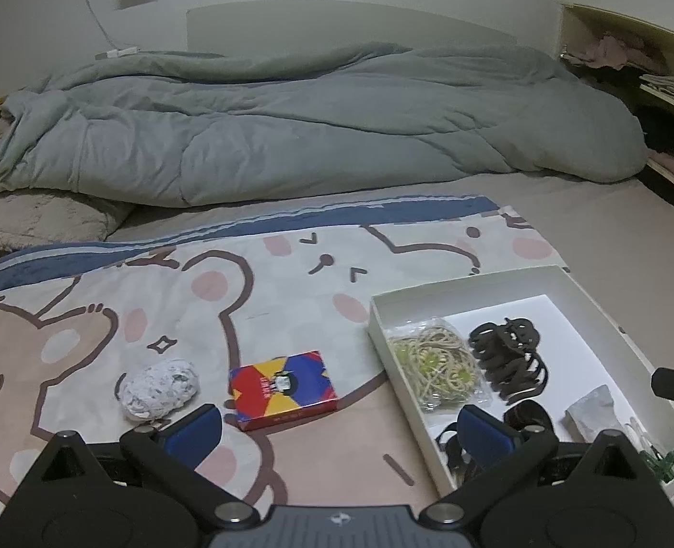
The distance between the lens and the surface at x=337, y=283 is 43.8 cm.
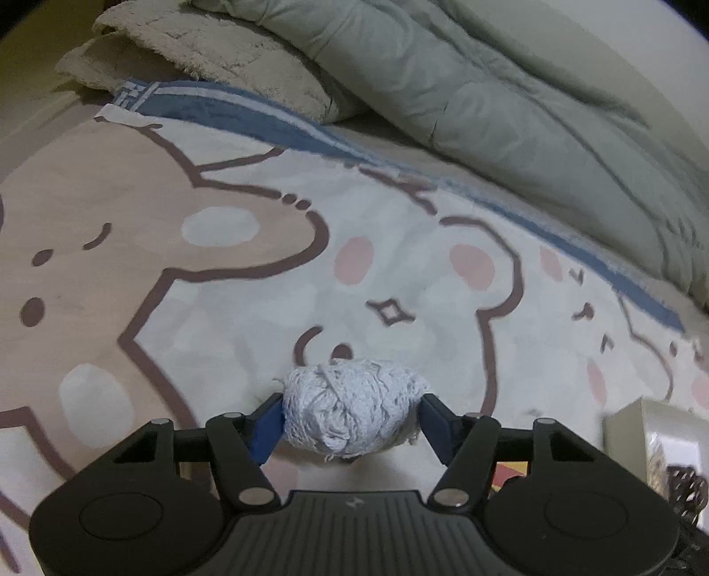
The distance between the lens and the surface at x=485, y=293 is 26.7 cm.
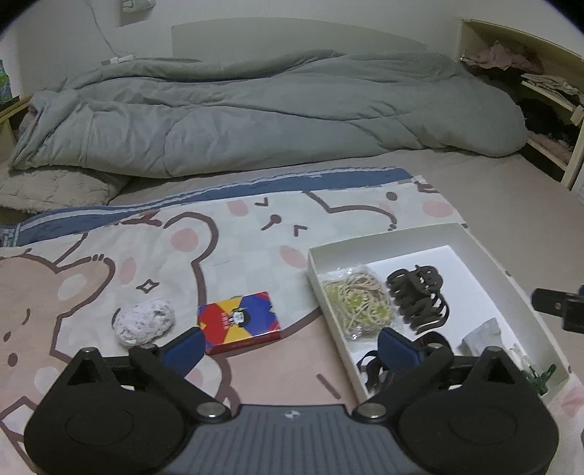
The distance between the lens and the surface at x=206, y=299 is 34.4 cm.
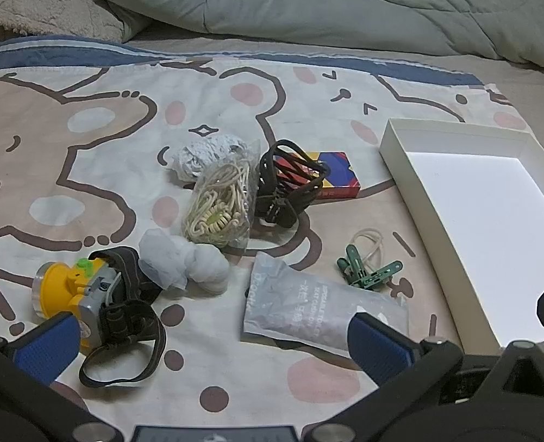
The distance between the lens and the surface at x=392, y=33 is 76.3 cm.
